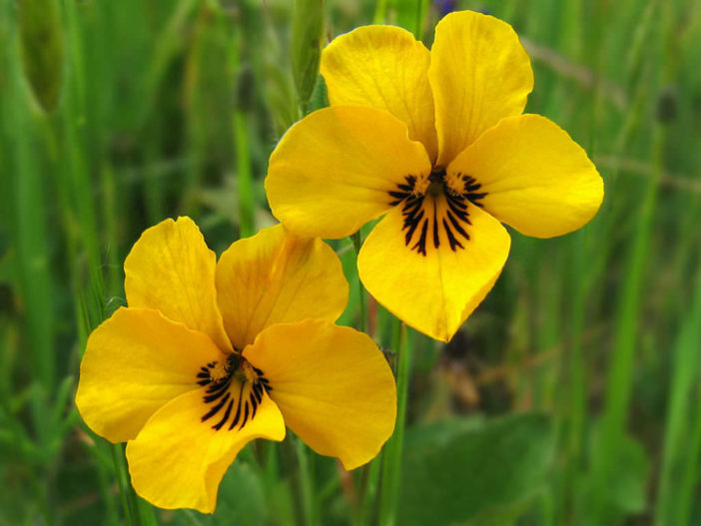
63mm — is the lower petal at (193, 450) closer than that to the camera?
A: No
B: Yes
A
How far away from the viewer does the yellow petal at (340, 170) sit?
A: 212mm
B: 100mm
B
What's the z-distance of the yellow flower at (430, 164) from the camera?
A: 150mm
B: 105mm
C: 214mm
B
what is distance between the yellow petal at (340, 170) and the yellow flower at (430, 164)
9mm
